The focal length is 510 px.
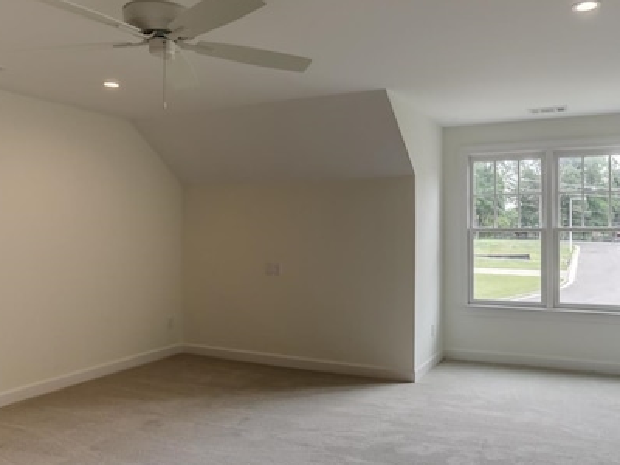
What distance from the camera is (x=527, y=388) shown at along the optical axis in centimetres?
428

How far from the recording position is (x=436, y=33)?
9.72ft

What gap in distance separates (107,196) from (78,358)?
1583mm

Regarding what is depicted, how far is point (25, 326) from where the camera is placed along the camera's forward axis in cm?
463

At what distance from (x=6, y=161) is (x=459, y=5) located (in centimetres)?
378

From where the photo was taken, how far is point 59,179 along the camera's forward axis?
4951 millimetres

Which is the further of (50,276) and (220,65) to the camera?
(50,276)

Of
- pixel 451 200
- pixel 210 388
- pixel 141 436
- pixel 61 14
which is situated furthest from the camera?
pixel 451 200

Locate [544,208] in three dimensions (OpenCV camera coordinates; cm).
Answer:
(243, -25, 511)

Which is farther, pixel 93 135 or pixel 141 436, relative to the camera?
pixel 93 135

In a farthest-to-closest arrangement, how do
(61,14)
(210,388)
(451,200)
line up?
(451,200), (210,388), (61,14)

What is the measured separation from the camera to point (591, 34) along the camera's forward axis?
289 centimetres

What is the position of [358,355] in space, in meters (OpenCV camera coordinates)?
(0.49, 1.23, 5.01)

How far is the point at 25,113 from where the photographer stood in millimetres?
4691

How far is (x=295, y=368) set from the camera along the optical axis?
5337 millimetres

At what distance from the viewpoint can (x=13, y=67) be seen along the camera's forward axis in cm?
391

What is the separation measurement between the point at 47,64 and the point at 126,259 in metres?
2.24

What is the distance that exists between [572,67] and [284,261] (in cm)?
328

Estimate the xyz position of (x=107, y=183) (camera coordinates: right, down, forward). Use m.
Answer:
(-1.95, -0.46, 5.39)

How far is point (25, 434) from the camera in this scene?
3714 mm

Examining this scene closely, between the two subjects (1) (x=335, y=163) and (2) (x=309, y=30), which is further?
(1) (x=335, y=163)

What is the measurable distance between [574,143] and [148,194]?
4460 mm

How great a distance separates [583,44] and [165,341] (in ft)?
16.4
